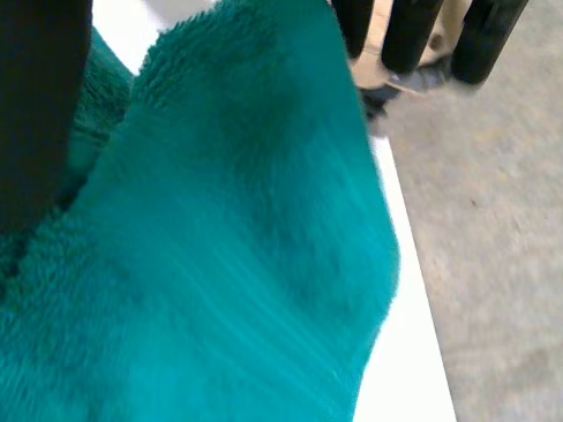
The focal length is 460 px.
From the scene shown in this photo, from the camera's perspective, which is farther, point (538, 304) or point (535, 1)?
point (535, 1)

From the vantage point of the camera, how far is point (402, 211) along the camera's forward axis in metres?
0.70

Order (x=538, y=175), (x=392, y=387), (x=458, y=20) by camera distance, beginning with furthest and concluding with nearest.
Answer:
1. (x=538, y=175)
2. (x=458, y=20)
3. (x=392, y=387)

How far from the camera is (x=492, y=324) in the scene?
0.60m

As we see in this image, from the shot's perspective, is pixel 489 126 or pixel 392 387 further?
pixel 489 126

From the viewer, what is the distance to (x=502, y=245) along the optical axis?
636 mm

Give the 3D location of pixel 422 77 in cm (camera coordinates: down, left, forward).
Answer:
(-16.6, -17.6, 56.4)

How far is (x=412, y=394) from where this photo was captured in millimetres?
439

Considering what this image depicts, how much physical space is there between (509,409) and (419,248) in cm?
24.1

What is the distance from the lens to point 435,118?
782mm

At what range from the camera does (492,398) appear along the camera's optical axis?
566 millimetres

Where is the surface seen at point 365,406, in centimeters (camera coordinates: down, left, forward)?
(13.9, -5.9, 32.7)

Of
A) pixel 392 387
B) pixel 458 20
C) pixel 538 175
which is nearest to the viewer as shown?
pixel 392 387

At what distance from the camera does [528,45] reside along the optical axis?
743 mm

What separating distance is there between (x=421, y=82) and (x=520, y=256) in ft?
0.89

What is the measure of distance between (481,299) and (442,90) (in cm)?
37.7

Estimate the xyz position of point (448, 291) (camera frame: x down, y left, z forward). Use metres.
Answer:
(0.113, -0.235, 0.650)

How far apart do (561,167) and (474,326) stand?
25.4cm

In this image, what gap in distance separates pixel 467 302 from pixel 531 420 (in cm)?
15.4

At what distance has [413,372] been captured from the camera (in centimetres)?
46.9

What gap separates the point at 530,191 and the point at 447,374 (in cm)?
27.9

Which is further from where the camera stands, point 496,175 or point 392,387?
point 496,175

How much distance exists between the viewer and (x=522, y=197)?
64.8 centimetres
